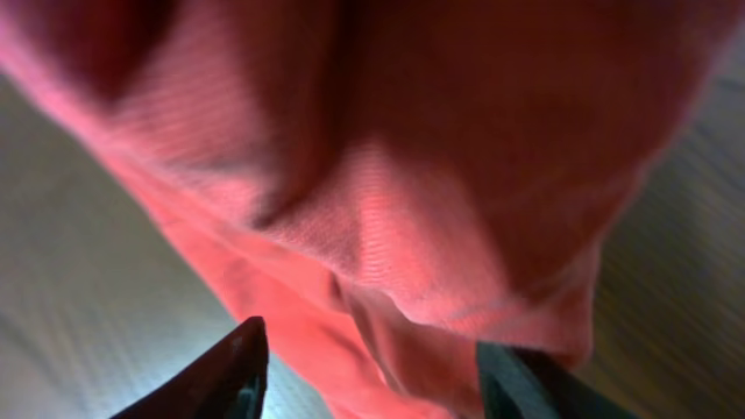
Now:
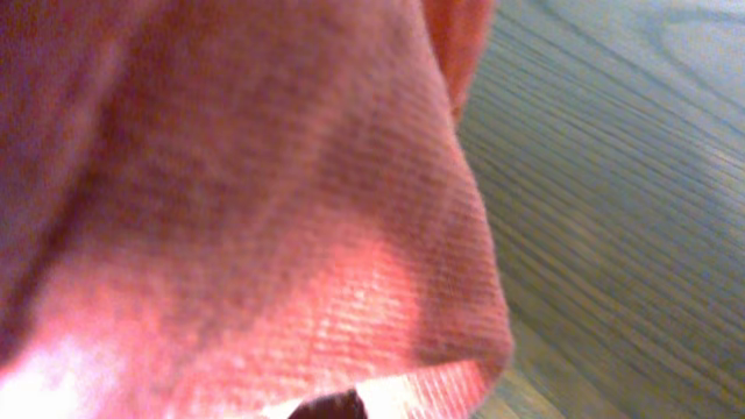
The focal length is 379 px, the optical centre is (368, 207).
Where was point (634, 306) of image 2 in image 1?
[627, 300]
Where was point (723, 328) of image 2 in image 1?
[691, 324]
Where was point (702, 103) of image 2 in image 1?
[703, 152]
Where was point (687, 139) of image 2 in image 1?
[686, 179]
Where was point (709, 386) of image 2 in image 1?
[673, 364]
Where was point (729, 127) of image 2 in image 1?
[720, 174]
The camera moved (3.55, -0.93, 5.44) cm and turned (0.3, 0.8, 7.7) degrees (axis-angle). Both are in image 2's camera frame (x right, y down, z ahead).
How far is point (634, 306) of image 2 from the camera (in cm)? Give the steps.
Match in image 1: (627, 300)
Lens distortion: small
With the camera's turn undone = (627, 300) rotated by (-0.3, -0.8, -7.7) degrees = (630, 266)
Parallax in y = 266 - 306 = -40 px
Pixels from centre = 266 - 207 = 59 px
Depth = (focal length · move down - pixels from centre · move ahead) / parallax = (379 · (-0.93) - 59 · 5.44) / (-40) = (-352.47 - 320.96) / (-40) = -673.43 / (-40) = 16.8 cm
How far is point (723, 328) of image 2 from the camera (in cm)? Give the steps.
Match in image 1: (691, 324)
Lens distortion: small
With the camera's turn undone = (691, 324) rotated by (-0.3, -0.8, -7.7) degrees = (695, 281)
Parallax in y = 281 - 328 = -47 px
Pixels from centre = 281 - 207 = 74 px
Depth = (focal length · move down - pixels from centre · move ahead) / parallax = (379 · (-0.93) - 74 · 5.44) / (-47) = (-352.47 - 402.56) / (-47) = -755.03 / (-47) = 16.1 cm
